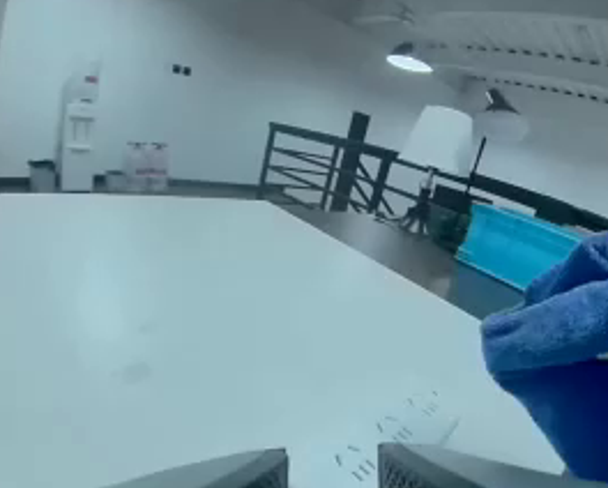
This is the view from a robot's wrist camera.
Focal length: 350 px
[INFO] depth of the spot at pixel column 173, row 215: 62 cm.
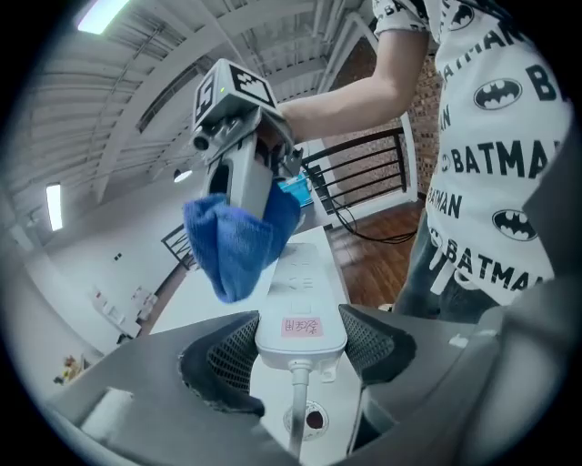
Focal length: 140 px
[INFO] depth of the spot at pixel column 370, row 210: 169 cm.
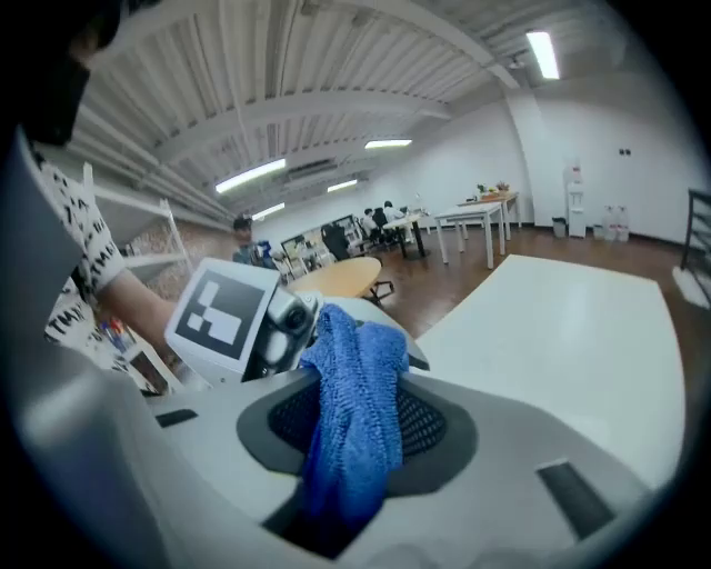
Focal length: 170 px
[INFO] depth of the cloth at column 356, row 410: 6 cm.
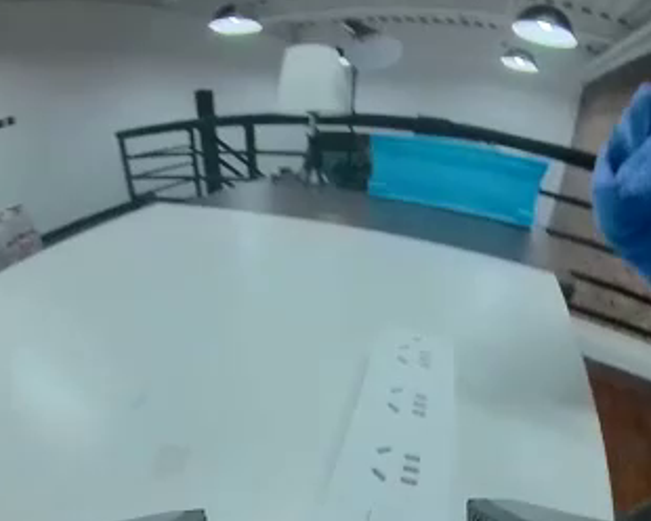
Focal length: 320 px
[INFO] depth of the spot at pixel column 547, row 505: 11 cm.
